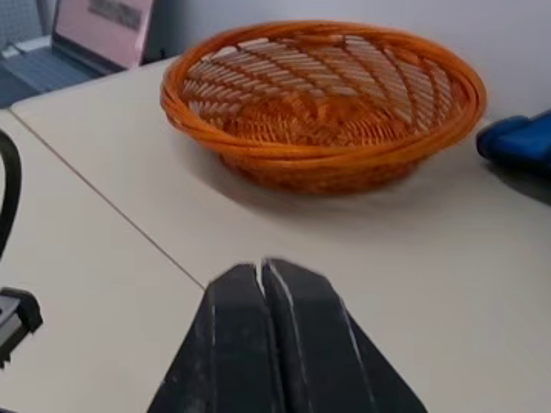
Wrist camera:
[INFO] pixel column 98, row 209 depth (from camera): 49.1 centimetres
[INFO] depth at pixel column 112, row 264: 43.4 centimetres
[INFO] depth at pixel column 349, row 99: 63.3 centimetres
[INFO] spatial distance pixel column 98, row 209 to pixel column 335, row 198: 20.1 centimetres
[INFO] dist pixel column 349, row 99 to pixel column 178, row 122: 20.9 centimetres
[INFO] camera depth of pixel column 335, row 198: 52.2 centimetres
